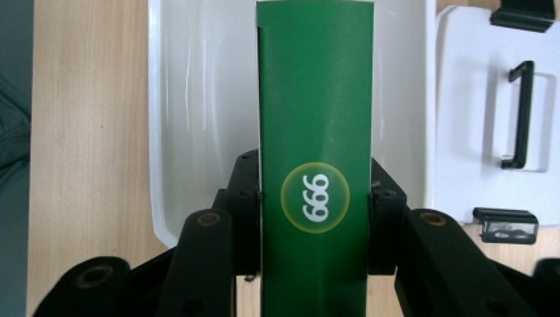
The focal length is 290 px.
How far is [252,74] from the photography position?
0.298 metres

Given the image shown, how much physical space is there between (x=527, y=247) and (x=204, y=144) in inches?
15.73

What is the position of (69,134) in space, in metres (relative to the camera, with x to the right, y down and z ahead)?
(-0.204, -0.025, 0.278)

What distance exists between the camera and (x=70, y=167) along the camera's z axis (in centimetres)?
27.8

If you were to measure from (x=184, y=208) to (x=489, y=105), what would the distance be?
1.105ft

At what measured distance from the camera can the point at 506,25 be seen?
0.983ft

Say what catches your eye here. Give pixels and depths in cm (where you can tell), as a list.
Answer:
- box [316, 119]
- flat white panel [476, 119]: 29.9 cm

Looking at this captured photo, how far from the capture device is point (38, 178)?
0.901ft

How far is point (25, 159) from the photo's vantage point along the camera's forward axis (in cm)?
38.9

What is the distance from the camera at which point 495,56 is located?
30.0 cm

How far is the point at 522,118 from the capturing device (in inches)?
10.60

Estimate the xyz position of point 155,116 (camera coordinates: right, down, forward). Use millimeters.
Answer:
(-71, -25, 165)

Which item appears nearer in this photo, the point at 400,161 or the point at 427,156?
the point at 427,156

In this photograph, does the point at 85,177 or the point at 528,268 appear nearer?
the point at 85,177

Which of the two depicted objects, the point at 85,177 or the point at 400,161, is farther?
the point at 400,161

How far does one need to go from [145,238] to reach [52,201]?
0.313 feet

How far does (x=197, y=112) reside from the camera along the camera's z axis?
0.292m

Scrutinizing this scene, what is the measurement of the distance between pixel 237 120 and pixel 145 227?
0.142 meters
